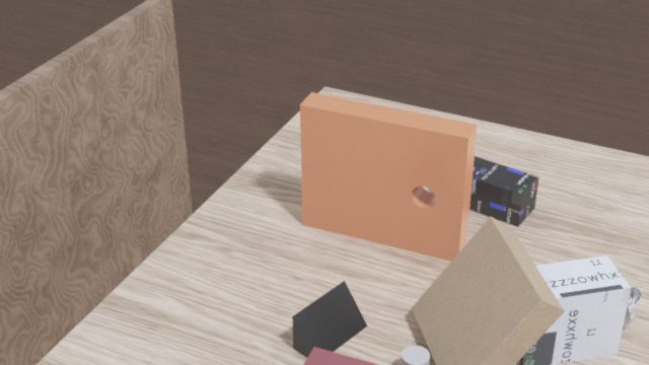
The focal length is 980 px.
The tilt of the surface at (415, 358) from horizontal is 0 deg.
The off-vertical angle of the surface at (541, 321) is 0 deg.
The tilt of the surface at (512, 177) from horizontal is 0 deg.
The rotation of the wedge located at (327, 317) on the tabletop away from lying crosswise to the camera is 47 deg.
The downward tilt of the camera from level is 33 deg.
